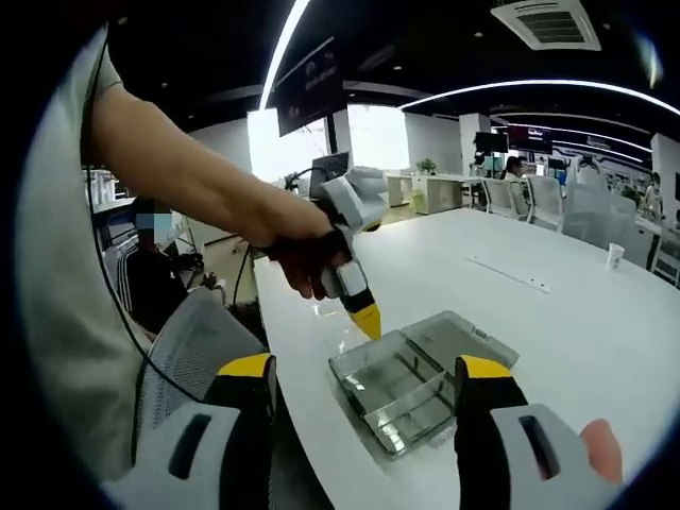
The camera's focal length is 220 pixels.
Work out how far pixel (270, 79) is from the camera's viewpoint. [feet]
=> about 7 ft
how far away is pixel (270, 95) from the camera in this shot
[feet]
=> about 9 ft
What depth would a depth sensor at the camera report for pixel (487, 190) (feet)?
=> about 6 ft
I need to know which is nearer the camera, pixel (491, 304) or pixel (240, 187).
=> pixel (240, 187)
